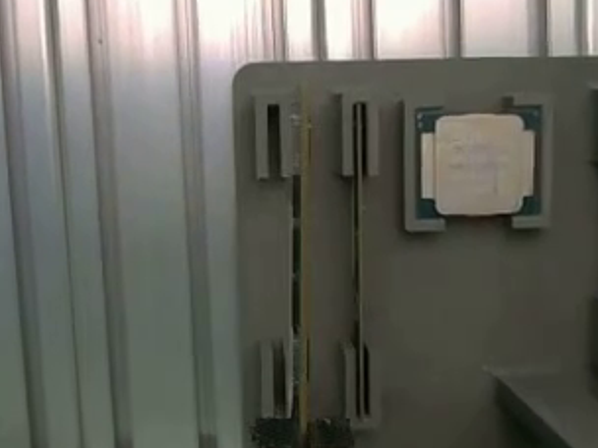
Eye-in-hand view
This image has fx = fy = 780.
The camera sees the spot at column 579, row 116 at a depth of 0.353 meters.
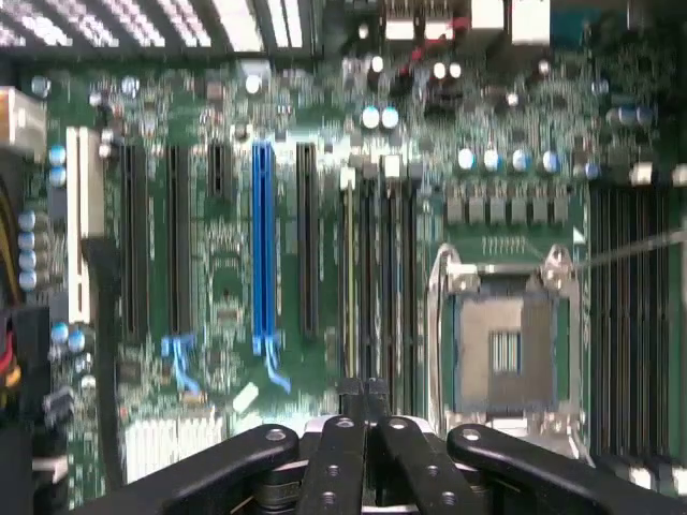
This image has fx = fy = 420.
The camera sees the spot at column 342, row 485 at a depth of 0.078 meters.
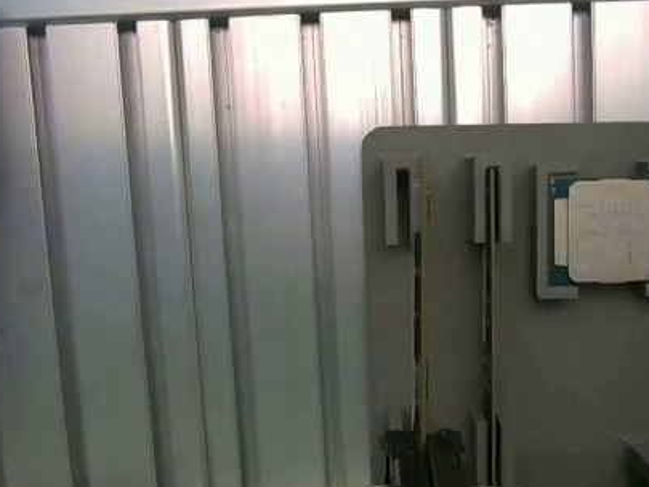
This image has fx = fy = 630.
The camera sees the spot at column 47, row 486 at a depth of 0.305 meters.
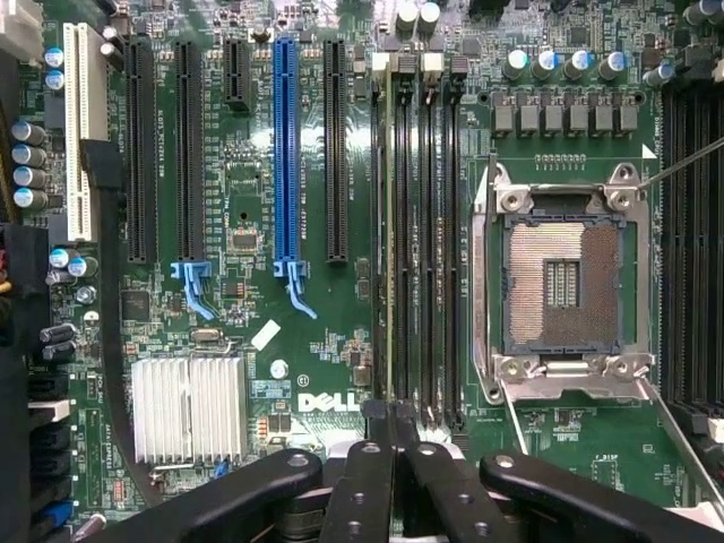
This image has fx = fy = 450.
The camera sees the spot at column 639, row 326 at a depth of 0.189 meters.
